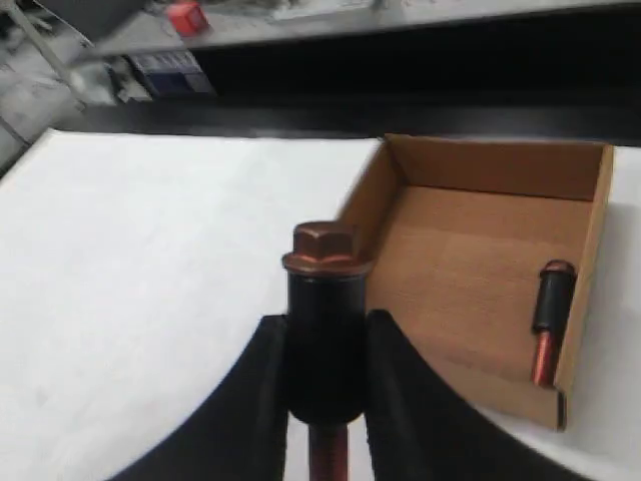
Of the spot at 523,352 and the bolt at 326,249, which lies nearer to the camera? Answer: The bolt at 326,249.
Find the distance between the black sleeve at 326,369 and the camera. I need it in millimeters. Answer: About 105mm.
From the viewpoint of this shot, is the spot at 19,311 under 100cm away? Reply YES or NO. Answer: YES.
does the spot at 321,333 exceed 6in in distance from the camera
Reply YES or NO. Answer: NO.
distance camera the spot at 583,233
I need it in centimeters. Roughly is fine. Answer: About 29cm.
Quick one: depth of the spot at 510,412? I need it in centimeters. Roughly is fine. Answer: About 24cm.
